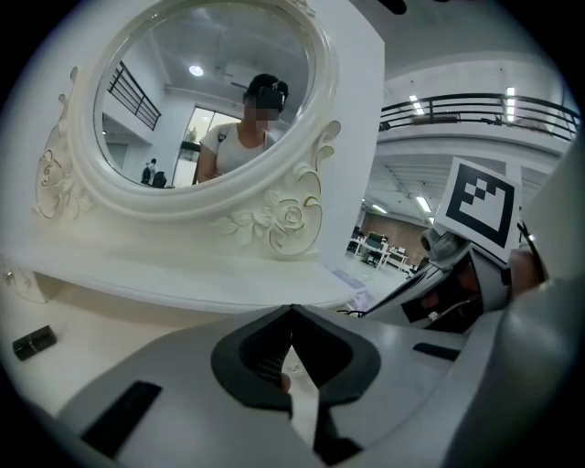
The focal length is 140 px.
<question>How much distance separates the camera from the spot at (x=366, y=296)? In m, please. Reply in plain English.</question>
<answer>Looking through the camera, the spot at (x=366, y=296) is about 0.27 metres away.</answer>
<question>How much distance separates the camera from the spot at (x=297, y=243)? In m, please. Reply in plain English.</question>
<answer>Looking through the camera, the spot at (x=297, y=243) is about 0.29 metres away.</answer>
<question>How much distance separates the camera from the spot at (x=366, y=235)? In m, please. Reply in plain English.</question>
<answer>Looking through the camera, the spot at (x=366, y=235) is about 4.51 metres away.</answer>
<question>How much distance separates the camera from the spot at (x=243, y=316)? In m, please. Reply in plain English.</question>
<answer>Looking through the camera, the spot at (x=243, y=316) is about 0.08 metres away.</answer>
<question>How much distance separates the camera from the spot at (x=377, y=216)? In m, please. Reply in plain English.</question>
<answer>Looking through the camera, the spot at (x=377, y=216) is about 4.53 metres away.</answer>
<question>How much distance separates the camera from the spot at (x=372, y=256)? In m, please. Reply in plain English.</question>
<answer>Looking through the camera, the spot at (x=372, y=256) is about 4.56 metres away.</answer>
